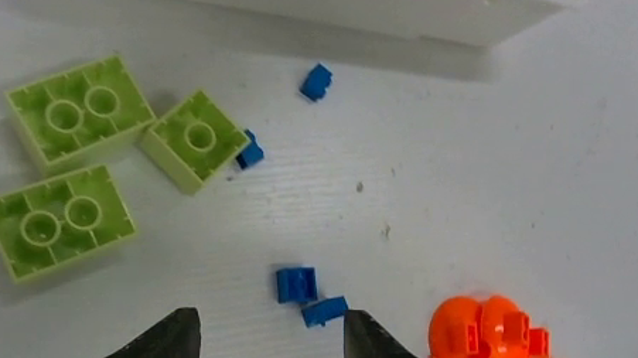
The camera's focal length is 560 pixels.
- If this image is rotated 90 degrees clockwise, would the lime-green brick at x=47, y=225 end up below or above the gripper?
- Above
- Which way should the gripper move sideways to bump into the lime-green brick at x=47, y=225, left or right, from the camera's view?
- Left
